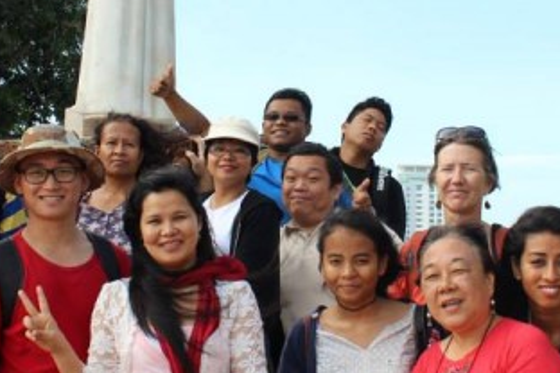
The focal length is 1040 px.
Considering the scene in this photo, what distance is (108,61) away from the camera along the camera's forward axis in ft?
25.0

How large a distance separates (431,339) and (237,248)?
87 cm

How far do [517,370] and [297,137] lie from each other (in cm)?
227

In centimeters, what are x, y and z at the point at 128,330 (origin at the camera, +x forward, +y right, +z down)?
(278, -40, 38)

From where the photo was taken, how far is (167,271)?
9.45 ft

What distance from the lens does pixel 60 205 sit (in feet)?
10.0

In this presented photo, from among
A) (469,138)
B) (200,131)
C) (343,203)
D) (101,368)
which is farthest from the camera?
(200,131)

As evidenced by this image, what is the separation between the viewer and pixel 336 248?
2982 mm

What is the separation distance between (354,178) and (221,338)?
2.06 m

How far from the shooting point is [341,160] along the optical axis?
4.85 metres

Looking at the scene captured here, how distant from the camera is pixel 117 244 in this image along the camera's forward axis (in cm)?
341

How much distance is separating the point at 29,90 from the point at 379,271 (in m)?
15.8

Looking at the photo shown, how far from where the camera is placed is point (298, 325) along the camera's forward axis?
299cm

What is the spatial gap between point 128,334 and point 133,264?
0.75 ft

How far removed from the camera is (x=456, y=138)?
3.46 metres

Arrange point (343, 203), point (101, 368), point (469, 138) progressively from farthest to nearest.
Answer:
point (343, 203)
point (469, 138)
point (101, 368)

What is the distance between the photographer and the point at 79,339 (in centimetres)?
294

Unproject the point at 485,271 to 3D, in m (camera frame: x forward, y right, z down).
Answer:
(2.76, 0.54, 0.22)

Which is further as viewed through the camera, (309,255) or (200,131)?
(200,131)

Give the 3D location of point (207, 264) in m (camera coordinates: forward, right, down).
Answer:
(2.90, -0.20, 0.22)

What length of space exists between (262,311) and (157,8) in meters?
4.84

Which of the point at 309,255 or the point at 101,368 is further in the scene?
the point at 309,255
